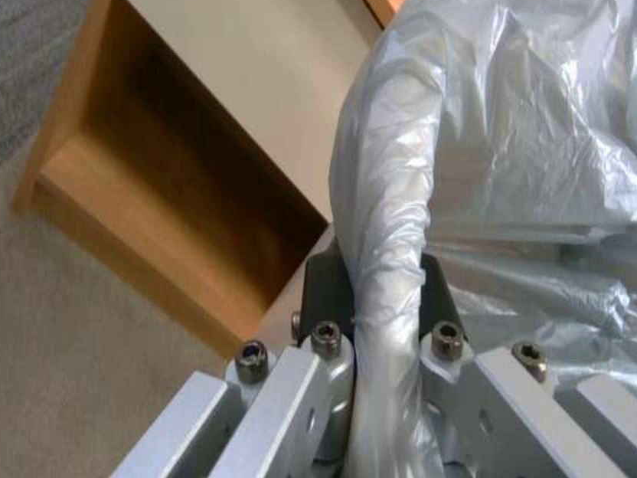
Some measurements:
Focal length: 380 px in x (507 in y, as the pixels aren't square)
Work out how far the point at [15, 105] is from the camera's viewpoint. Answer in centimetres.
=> 50.8
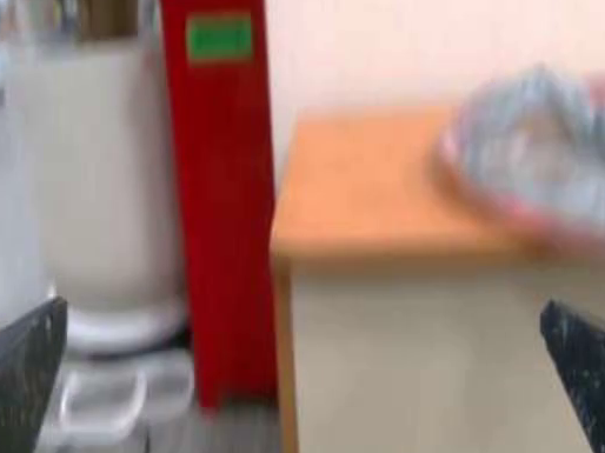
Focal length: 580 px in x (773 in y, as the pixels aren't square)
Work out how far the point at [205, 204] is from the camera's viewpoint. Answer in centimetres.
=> 92.1
